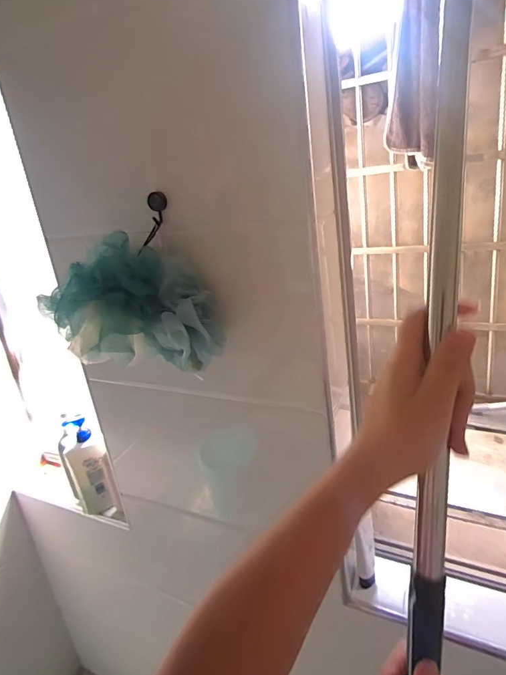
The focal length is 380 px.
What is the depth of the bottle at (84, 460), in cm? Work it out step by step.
Edges: (77, 416), (101, 516)
Actual size ≈ 25.6 cm
Apparent size = √((101 - 77)² + (516 - 416)²) = 103 px
Distance = focal length × actual size / apparent size = 380 × 25.6 / 103 = 94.4 cm
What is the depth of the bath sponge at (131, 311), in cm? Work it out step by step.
Edges: (38, 302), (216, 303)
Actual size ≈ 25.3 cm
Apparent size = √((216 - 38)² + (303 - 302)²) = 178 px
Distance = focal length × actual size / apparent size = 380 × 25.3 / 178 = 54.0 cm
